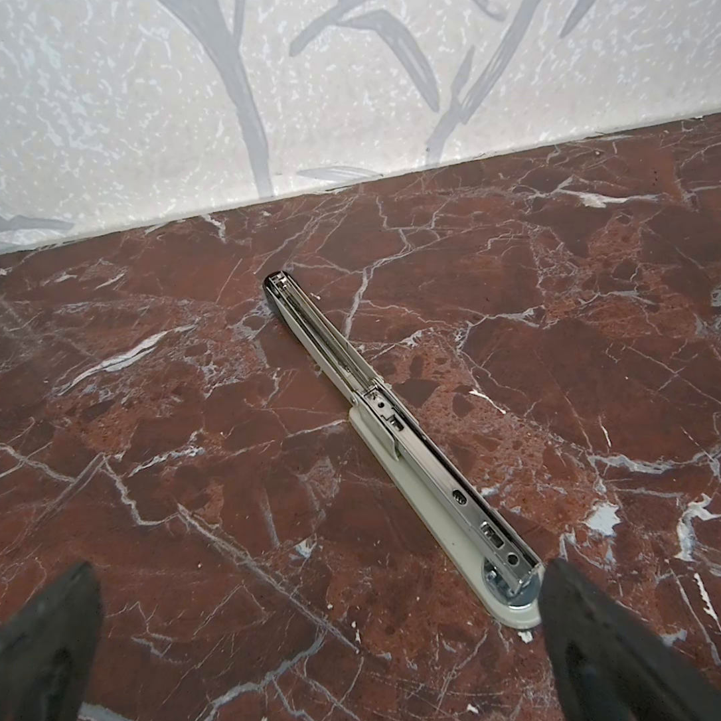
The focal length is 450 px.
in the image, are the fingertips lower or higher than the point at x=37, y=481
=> lower
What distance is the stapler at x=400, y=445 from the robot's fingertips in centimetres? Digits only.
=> 18.6
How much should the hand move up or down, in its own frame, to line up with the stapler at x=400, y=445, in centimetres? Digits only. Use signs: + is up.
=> -9.2
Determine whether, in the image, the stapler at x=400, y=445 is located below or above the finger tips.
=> above
